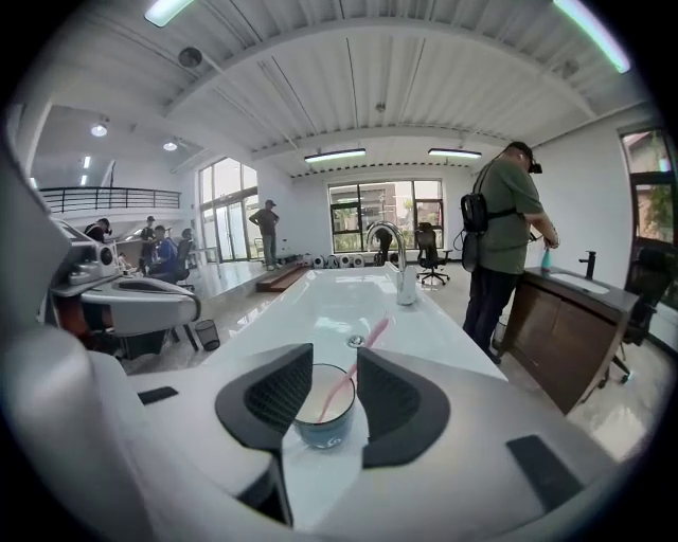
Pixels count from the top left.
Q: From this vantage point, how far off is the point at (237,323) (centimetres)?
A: 185.3 centimetres
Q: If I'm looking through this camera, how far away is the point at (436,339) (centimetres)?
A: 28.0 centimetres
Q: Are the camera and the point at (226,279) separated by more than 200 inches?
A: no
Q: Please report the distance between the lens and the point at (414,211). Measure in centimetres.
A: 422.0 centimetres
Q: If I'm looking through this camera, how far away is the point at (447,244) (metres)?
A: 4.090 metres
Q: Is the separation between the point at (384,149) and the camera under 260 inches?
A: yes
